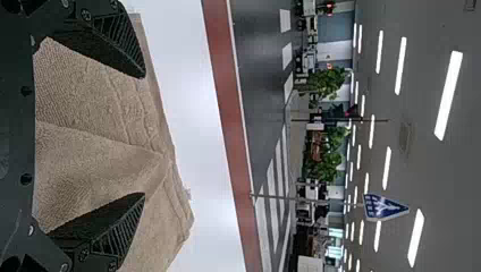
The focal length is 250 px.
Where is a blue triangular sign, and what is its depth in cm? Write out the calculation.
Pixel: (382, 209)
Opposite edges: (364, 207), (408, 207)
Apparent size = 408 - 364 = 44 px
True size ≈ 50.5 cm
Distance = focal length × true size / apparent size = 250 × 50.5 / 44 = 286.9 cm
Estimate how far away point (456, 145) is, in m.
3.18
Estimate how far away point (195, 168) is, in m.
0.45
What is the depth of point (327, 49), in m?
13.98
